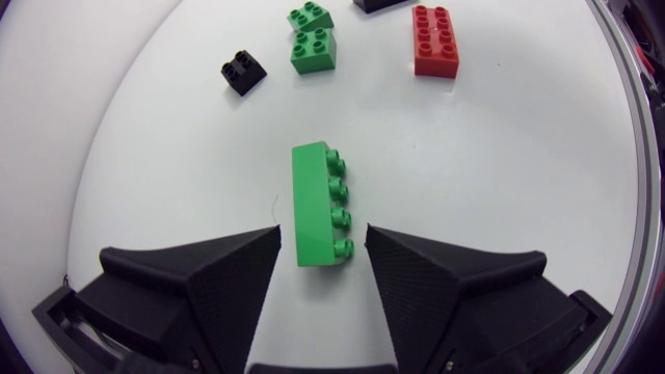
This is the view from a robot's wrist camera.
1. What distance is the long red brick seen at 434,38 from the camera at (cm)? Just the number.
14
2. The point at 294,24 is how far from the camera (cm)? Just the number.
19
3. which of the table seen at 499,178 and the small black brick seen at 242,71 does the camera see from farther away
small black brick
